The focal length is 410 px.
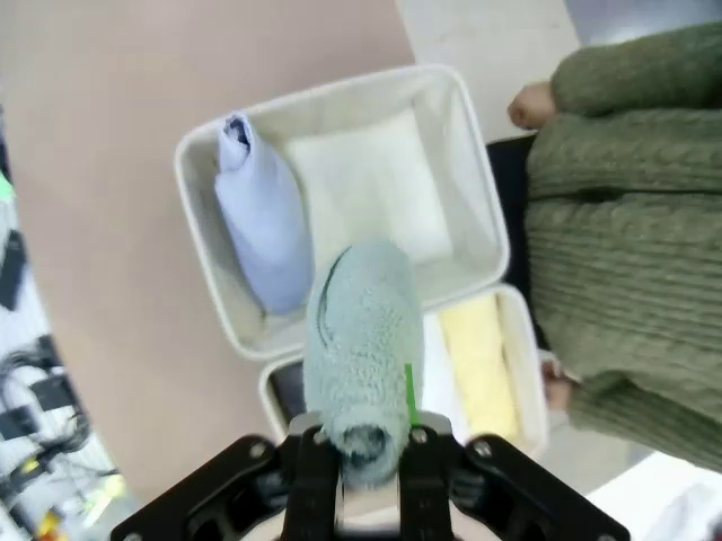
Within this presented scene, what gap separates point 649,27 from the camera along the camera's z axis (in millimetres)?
1412

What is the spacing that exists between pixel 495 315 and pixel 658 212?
21.7cm

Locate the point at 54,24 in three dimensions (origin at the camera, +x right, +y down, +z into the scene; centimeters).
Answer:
(-45.5, -37.9, 38.8)

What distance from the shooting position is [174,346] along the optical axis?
0.50 meters

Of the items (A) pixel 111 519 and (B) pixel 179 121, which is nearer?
(B) pixel 179 121

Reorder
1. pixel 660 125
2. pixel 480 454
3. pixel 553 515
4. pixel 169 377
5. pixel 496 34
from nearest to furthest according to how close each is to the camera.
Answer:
pixel 553 515 → pixel 480 454 → pixel 660 125 → pixel 169 377 → pixel 496 34

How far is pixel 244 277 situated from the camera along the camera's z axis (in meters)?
0.45

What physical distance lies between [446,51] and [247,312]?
1294 mm

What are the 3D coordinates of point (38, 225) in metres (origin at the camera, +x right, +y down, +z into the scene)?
(-0.454, -0.076, 0.443)

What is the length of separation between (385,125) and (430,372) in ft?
0.99

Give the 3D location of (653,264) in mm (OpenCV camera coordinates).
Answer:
(261, -14, 301)

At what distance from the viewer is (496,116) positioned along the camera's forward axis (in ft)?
4.45

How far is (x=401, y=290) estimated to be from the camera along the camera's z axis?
0.16 meters

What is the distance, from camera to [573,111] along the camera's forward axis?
44.3 centimetres

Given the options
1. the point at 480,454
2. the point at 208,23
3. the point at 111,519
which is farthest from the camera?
the point at 111,519

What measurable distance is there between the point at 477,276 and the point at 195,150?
306 millimetres

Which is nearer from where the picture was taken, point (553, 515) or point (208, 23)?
point (553, 515)

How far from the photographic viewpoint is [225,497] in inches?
3.38

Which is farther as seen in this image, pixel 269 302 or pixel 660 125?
pixel 269 302

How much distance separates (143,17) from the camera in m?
0.41

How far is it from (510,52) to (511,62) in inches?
1.71

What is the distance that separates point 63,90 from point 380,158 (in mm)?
457

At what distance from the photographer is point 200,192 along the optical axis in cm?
38.0
